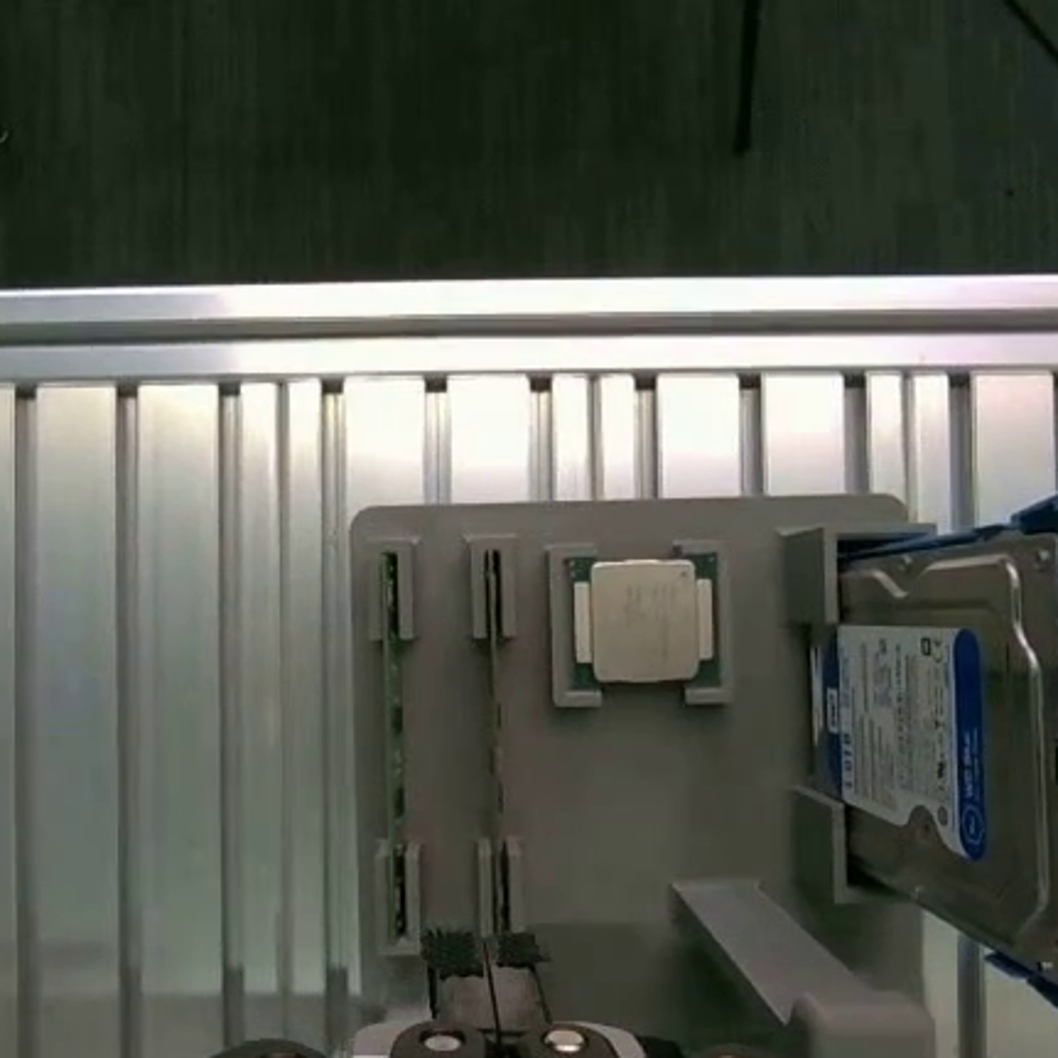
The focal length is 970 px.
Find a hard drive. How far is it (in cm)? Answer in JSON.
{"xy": [938, 749], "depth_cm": 26.0}
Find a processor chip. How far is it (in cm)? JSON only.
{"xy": [644, 614], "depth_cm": 34.5}
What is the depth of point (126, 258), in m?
1.231
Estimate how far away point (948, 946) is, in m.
0.362
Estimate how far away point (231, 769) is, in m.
0.367
